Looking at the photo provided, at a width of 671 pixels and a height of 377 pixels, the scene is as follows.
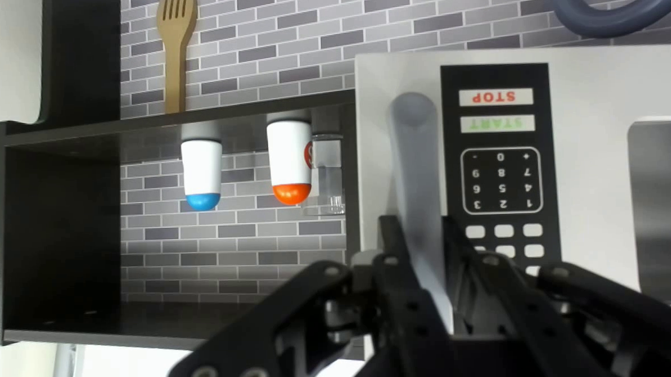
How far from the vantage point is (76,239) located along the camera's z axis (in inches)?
16.67

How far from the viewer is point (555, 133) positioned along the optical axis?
0.580 feet

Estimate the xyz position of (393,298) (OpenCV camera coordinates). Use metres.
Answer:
(0.014, 0.027, 0.099)

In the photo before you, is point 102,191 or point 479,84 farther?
point 102,191

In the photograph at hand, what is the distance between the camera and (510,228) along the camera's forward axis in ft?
0.560

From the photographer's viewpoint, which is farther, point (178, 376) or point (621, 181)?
point (621, 181)

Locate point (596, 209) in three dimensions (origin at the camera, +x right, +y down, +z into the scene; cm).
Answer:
(11.0, 0.9, 17.2)

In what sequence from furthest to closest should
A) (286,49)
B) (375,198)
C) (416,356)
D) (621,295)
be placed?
1. (286,49)
2. (375,198)
3. (621,295)
4. (416,356)

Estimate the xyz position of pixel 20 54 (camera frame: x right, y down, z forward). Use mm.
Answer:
(-374, -159, 503)

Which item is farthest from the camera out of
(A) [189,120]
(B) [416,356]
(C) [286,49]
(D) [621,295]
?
(C) [286,49]

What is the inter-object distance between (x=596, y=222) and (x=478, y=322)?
0.281 ft

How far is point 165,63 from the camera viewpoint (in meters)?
0.450

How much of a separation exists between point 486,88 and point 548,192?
0.052m

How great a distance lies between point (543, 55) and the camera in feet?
0.597

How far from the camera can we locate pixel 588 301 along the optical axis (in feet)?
0.355

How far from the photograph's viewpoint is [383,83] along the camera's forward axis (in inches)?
7.16

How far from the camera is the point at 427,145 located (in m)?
0.160

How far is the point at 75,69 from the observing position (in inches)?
16.56

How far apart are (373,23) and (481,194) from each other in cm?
26.6

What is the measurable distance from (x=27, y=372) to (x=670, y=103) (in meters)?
0.630

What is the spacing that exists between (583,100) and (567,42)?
0.204m

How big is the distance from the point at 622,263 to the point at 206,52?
1.336 ft

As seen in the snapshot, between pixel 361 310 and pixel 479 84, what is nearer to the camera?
pixel 361 310
